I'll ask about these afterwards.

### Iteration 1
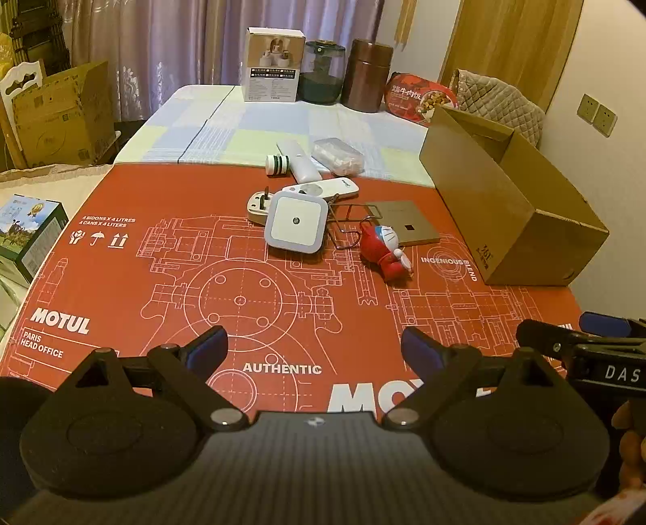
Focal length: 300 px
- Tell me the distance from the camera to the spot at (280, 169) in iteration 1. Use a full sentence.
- The spot at (280, 169) in iteration 1 has a depth from the camera of 17.6 inches.

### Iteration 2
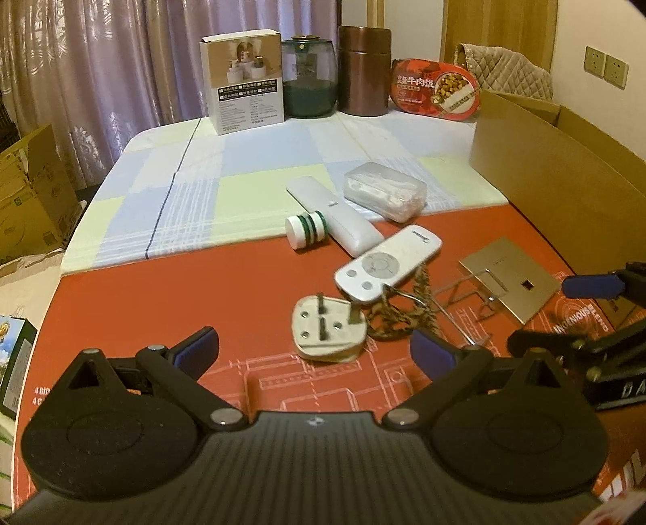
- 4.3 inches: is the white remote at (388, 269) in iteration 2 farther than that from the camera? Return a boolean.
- True

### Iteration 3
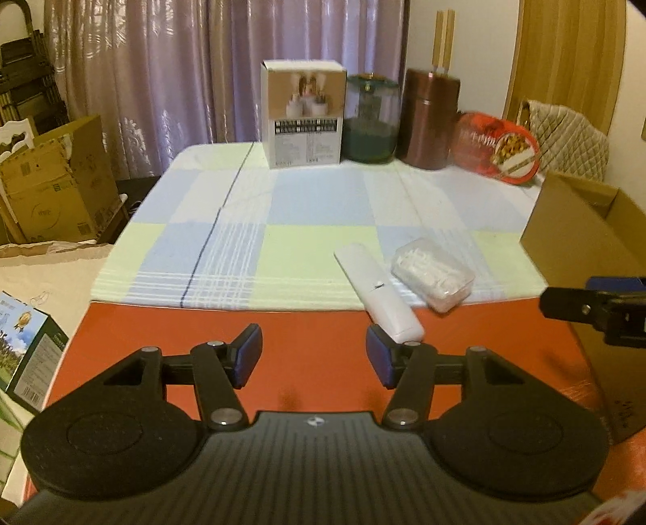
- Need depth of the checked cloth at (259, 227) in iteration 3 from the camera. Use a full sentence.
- The z-distance from the camera to the checked cloth at (259, 227) in iteration 3 is 15.4 inches.
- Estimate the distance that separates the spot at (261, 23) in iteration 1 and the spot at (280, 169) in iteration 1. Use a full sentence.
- The segment joining the spot at (261, 23) in iteration 1 and the spot at (280, 169) in iteration 1 has a length of 51.6 inches.
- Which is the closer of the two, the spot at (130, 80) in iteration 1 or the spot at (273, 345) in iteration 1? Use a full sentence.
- Of the spot at (130, 80) in iteration 1 and the spot at (273, 345) in iteration 1, the lower depth value goes to the spot at (273, 345) in iteration 1.
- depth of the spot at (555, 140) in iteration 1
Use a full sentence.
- The spot at (555, 140) in iteration 1 sits 30.9 inches from the camera.
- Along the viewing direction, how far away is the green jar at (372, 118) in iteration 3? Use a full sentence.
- The depth of the green jar at (372, 118) in iteration 3 is 19.4 inches.
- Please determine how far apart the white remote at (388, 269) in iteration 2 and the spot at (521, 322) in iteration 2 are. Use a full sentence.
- The segment joining the white remote at (388, 269) in iteration 2 and the spot at (521, 322) in iteration 2 has a length of 5.0 inches.
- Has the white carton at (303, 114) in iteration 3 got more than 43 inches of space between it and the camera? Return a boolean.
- False
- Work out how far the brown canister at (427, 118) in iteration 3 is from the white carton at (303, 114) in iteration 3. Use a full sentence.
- distance from the brown canister at (427, 118) in iteration 3 to the white carton at (303, 114) in iteration 3 is roughly 9.0 inches
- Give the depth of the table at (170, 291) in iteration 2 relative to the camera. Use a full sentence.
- The camera sees the table at (170, 291) in iteration 2 at a depth of 9.9 inches.
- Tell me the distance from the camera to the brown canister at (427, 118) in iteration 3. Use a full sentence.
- The brown canister at (427, 118) in iteration 3 has a depth from the camera of 19.3 inches.
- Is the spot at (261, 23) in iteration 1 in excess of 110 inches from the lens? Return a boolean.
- False
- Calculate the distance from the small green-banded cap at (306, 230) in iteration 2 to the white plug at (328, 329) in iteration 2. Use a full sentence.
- The real-world distance between the small green-banded cap at (306, 230) in iteration 2 and the white plug at (328, 329) in iteration 2 is approximately 4.1 inches.
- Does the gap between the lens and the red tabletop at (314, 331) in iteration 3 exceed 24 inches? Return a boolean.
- False
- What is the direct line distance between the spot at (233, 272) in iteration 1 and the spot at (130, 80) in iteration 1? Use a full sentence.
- The distance from the spot at (233, 272) in iteration 1 to the spot at (130, 80) in iteration 1 is 67.1 inches.
